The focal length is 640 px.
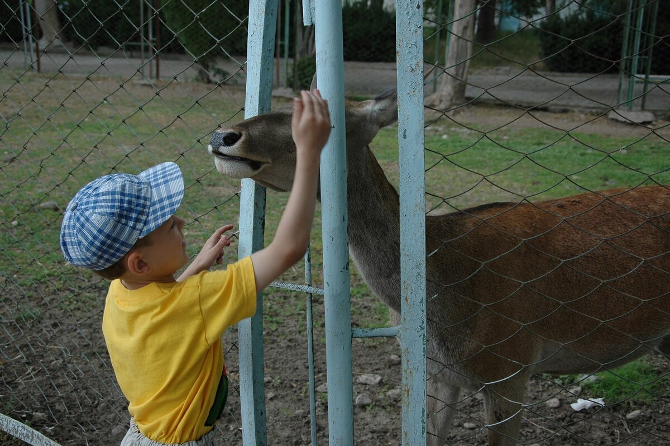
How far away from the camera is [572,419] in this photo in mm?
3709

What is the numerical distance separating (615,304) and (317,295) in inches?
95.1

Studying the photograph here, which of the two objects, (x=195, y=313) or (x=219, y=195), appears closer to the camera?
(x=195, y=313)

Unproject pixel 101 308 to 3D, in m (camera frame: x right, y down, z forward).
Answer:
(-1.61, 0.59, 4.42)

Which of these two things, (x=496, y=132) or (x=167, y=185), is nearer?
(x=167, y=185)

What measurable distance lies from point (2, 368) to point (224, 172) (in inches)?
97.4

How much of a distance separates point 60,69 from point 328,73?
179cm

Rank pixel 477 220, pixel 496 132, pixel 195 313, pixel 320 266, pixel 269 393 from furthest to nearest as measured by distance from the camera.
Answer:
1. pixel 496 132
2. pixel 320 266
3. pixel 269 393
4. pixel 477 220
5. pixel 195 313

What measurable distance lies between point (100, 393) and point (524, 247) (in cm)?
243

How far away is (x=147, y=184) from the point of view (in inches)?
75.4

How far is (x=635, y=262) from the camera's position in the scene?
3.21m

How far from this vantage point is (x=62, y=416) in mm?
3447

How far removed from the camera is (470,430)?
364 cm

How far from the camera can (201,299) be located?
1.79 meters

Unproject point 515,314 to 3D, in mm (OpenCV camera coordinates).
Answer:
(846, 430, 2988)

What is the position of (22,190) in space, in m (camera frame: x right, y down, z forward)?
(-3.35, -0.34, 6.84)

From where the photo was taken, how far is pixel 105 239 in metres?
1.80

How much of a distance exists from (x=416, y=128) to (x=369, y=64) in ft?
54.8

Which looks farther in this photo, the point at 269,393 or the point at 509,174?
the point at 509,174

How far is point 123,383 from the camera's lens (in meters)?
1.98

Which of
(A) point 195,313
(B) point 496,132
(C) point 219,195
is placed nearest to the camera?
(A) point 195,313

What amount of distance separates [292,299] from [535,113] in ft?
33.6

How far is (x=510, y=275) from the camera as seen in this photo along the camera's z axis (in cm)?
302
